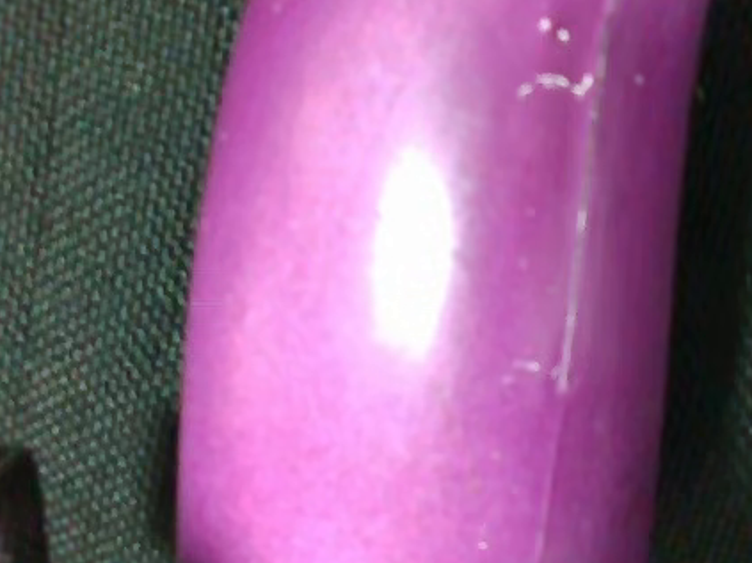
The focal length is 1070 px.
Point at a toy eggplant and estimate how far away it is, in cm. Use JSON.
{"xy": [440, 224], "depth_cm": 8.5}
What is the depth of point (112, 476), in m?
0.143
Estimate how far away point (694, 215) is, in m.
0.127
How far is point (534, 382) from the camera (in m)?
0.086
